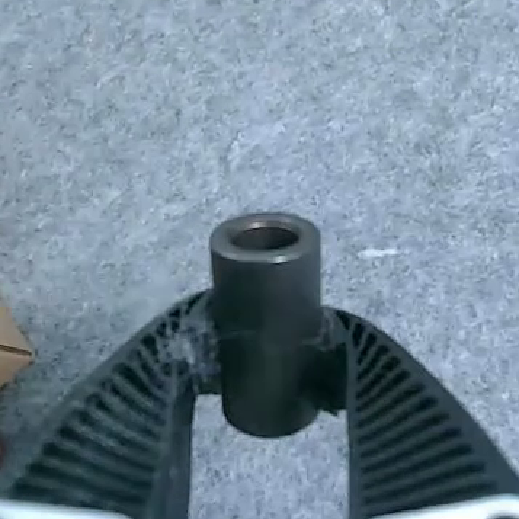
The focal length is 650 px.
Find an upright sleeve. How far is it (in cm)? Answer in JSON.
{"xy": [263, 276], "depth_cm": 10.5}
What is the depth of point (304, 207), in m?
0.234
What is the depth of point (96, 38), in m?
0.272
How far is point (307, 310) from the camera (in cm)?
11.1
